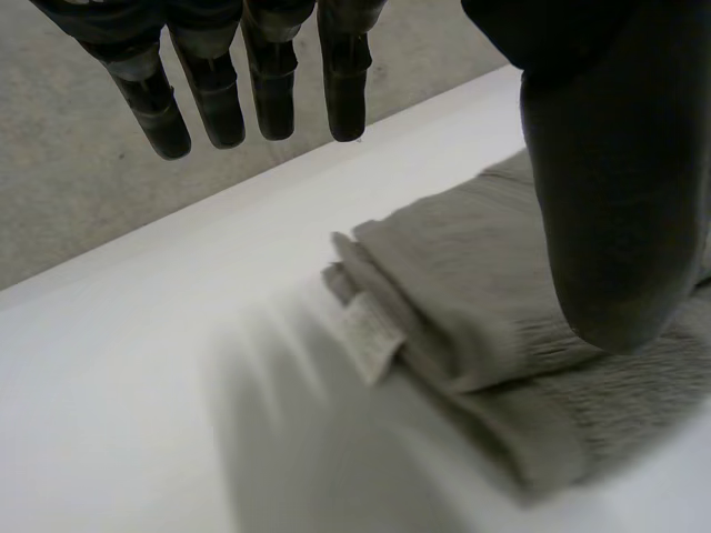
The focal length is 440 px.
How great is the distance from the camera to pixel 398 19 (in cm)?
69.5

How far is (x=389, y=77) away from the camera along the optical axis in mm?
705

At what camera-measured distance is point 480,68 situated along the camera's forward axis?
2.521ft

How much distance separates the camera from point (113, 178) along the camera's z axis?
0.58m

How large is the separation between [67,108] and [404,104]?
19.08 inches

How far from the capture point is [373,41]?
2.251 ft

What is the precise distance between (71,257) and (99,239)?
4.2cm

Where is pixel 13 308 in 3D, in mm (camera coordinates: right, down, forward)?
(-448, 50, 565)

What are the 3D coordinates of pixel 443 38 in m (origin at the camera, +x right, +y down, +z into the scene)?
(0.147, -0.392, 0.732)

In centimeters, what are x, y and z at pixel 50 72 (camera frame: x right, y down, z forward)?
(-37.8, -24.4, 53.3)

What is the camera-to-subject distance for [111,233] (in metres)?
0.59

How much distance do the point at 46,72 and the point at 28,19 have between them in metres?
0.06

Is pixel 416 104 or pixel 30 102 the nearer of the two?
pixel 30 102

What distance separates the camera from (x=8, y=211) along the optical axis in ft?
1.77

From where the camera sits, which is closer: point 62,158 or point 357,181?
point 62,158

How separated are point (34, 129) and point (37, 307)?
0.743ft

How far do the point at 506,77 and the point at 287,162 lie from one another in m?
0.45

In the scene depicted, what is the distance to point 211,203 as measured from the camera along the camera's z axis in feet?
2.08

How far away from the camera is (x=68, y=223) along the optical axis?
1.859ft

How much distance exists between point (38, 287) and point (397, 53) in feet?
2.07
